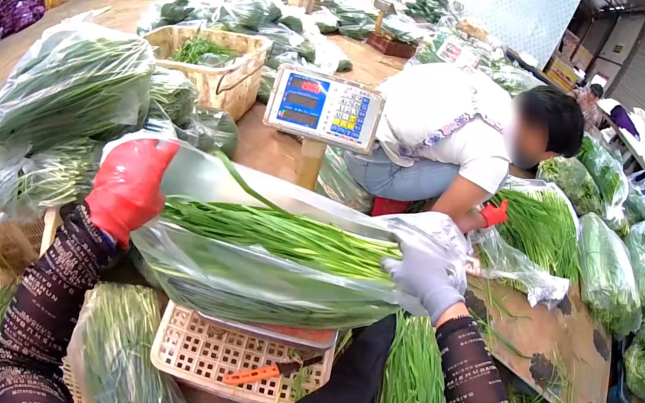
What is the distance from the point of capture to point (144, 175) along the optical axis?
0.280 meters

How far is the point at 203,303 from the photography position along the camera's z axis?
1.634 ft

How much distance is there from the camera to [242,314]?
0.509 metres

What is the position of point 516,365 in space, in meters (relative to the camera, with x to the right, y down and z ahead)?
(0.640, 0.494, 0.713)

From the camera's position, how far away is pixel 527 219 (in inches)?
34.74

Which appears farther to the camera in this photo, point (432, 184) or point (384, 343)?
point (432, 184)

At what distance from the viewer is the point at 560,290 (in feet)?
2.781

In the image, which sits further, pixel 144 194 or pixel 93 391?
pixel 93 391

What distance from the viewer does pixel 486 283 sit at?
2.882ft

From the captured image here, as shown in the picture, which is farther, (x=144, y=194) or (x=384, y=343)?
(x=384, y=343)

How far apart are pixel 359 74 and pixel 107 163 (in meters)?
1.890

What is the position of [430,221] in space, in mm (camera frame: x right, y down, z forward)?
(144, 24, 384)

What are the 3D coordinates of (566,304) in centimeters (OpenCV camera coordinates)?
(101.6, 36.9, 88.3)

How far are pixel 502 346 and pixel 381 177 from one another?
658 mm

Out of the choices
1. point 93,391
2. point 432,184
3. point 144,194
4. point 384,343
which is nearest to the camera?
point 144,194

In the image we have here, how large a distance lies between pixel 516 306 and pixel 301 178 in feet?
2.763

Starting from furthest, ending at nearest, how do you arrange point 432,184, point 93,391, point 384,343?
1. point 432,184
2. point 384,343
3. point 93,391

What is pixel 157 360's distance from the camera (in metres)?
0.495

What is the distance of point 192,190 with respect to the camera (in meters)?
0.823

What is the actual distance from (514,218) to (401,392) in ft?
2.294

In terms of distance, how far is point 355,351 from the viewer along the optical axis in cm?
64.1

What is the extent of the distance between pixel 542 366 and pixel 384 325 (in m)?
0.667

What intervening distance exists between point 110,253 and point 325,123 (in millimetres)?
493
